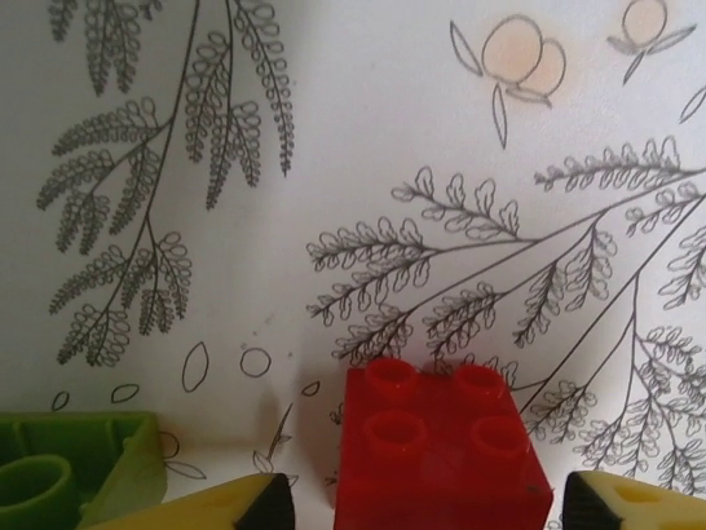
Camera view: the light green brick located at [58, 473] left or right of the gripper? I'd say left.
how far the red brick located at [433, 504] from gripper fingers Roughly 0.9 in.
